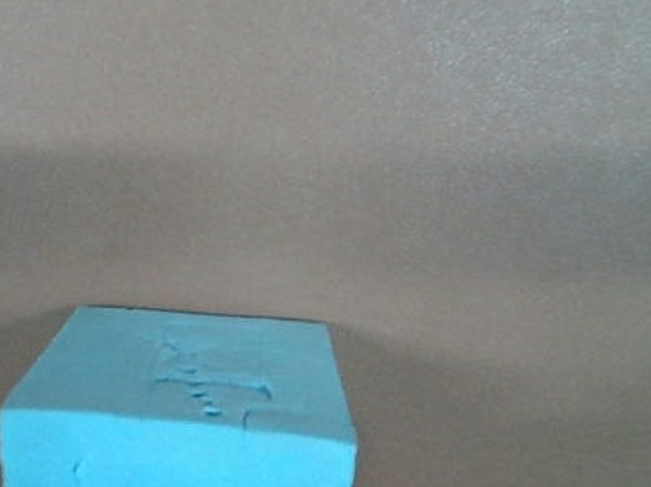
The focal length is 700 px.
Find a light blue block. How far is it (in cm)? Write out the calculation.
Location: (180, 448)
Endpoints: (5, 475), (353, 480)
Size in pixels = √((353 − 5)² + (480 − 475)²) = 348 px
Real size ≈ 5.9 cm
Distance = focal length × real size ÷ size in pixels = 700 × 5.9 ÷ 348 = 11.9 cm
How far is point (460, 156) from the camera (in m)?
0.167
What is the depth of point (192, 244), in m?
0.171
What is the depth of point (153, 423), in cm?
11.4
